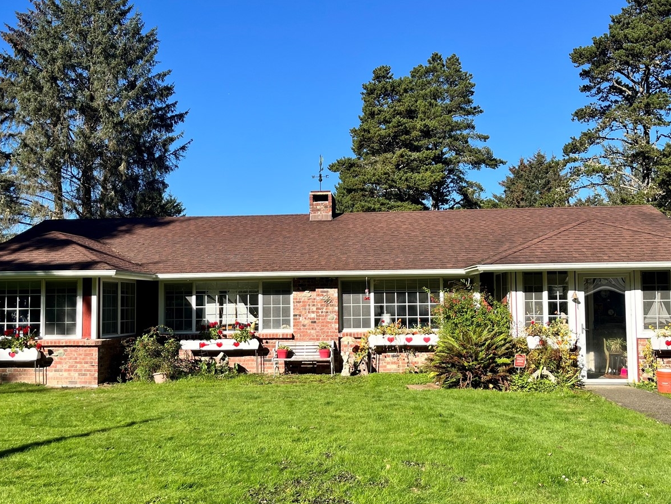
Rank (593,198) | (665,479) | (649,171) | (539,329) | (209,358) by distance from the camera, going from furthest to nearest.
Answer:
(593,198)
(649,171)
(209,358)
(539,329)
(665,479)

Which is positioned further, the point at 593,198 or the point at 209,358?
the point at 593,198

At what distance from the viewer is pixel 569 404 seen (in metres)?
9.81

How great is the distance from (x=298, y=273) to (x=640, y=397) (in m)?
7.73

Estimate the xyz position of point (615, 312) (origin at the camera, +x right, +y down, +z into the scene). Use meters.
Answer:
(6.15, 1.33, 12.70)

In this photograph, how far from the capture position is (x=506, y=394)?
10.8 meters

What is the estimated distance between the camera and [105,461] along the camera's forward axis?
20.9 ft

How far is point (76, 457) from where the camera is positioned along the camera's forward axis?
21.4ft

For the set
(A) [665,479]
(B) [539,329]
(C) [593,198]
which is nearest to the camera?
(A) [665,479]

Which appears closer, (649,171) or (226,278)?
(226,278)

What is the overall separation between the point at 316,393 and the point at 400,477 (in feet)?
18.3

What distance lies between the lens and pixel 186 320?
15.3m

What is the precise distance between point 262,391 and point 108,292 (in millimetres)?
4855

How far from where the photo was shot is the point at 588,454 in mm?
6576

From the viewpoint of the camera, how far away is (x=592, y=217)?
17269 mm

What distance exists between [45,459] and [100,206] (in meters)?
26.7

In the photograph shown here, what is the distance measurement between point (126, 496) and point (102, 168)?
28.4 meters

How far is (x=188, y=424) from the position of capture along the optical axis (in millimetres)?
8296

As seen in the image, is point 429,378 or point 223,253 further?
point 223,253

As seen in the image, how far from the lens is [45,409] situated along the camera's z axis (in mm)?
9698

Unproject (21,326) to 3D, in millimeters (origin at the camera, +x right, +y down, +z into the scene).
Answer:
(-7297, 1728, 13472)

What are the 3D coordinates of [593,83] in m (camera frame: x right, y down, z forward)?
(13.49, -8.80, 30.51)

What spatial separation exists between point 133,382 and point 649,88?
93.1ft
